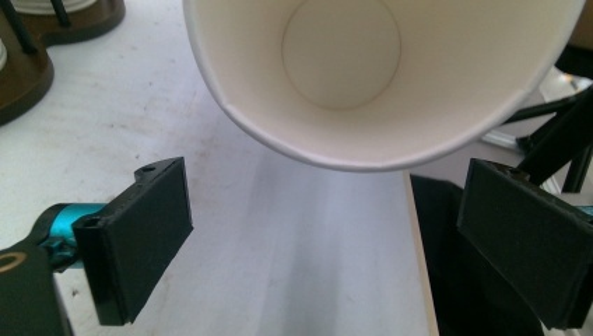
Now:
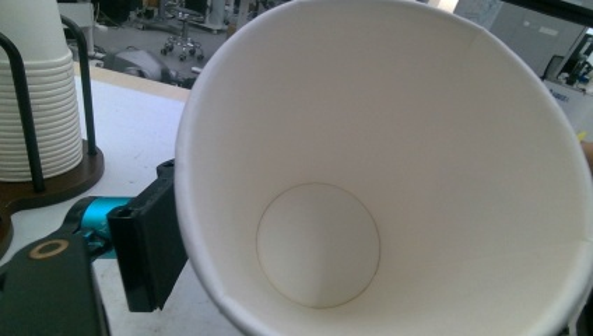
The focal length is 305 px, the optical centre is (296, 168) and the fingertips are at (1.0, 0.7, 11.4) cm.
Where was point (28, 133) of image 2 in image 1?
out of view
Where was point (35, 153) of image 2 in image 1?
out of view
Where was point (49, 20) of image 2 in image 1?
out of view
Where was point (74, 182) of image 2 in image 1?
[97, 19]
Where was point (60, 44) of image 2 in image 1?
out of view
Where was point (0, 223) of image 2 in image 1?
[38, 53]
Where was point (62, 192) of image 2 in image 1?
[87, 29]
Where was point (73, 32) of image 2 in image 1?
out of view
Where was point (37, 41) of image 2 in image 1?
out of view
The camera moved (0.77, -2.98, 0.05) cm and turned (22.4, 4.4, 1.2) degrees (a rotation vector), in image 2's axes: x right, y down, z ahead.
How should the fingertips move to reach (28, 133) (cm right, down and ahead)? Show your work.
In image 1: out of view, so can't triangulate
Depth by eye ~ 21.2 cm
Right of the camera ~ -18.9 cm
Down from the camera ~ -2.4 cm
Offset = (right, down, depth) - fingertips = (-18.9, -2.4, 21.2) - (1.0, 0.7, 11.4) = (-19.9, -3.1, 9.8) cm
Between the fingers? no
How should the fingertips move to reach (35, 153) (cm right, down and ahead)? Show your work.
In image 1: out of view, so can't triangulate
Depth by eye ~ 22.1 cm
Right of the camera ~ -19.2 cm
Down from the camera ~ -1.1 cm
Offset = (right, down, depth) - fingertips = (-19.2, -1.1, 22.1) - (1.0, 0.7, 11.4) = (-20.2, -1.8, 10.7) cm
Between the fingers? no
